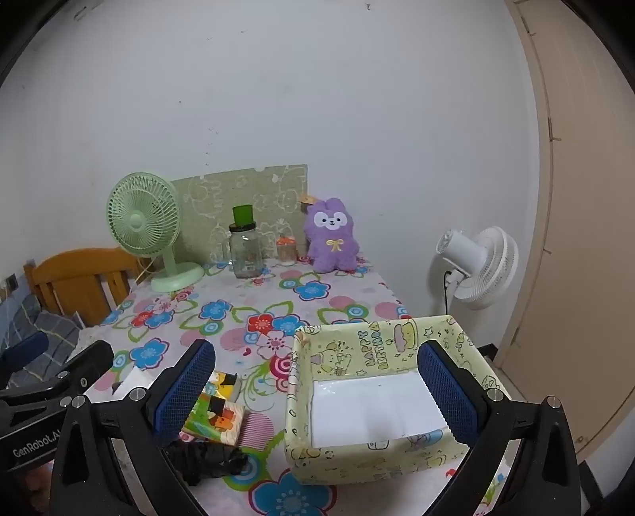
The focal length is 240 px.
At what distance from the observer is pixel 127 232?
45.5cm

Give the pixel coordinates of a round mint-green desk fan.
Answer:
[145, 225]

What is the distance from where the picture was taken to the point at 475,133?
0.66m

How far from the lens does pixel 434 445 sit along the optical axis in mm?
135

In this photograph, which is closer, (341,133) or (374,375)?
(374,375)

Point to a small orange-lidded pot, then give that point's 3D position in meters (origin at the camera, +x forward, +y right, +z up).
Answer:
(287, 250), at (0.676, -0.079, 0.061)

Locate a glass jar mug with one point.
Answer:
(246, 254)

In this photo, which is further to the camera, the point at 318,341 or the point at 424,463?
the point at 318,341

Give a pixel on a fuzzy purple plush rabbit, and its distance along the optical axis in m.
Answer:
(333, 238), 0.633 m

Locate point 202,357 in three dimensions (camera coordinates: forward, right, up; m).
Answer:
(0.087, -0.045, -0.034)

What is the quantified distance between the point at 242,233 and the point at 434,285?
73.0cm

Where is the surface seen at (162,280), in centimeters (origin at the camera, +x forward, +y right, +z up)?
(59.2, -43.0, -2.4)

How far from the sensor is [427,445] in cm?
13.3

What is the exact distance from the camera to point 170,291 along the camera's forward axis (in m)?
0.57

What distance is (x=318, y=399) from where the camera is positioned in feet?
0.89

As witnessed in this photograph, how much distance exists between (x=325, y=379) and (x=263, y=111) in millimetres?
692

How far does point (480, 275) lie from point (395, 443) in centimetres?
67.4

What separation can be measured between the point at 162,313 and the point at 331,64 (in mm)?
831

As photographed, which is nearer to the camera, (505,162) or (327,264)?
(327,264)

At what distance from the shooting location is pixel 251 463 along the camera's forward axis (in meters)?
0.20

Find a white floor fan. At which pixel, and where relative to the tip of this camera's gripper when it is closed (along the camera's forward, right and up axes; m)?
(479, 266), offset (0.507, 0.507, 0.055)

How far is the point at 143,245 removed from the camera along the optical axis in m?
0.48
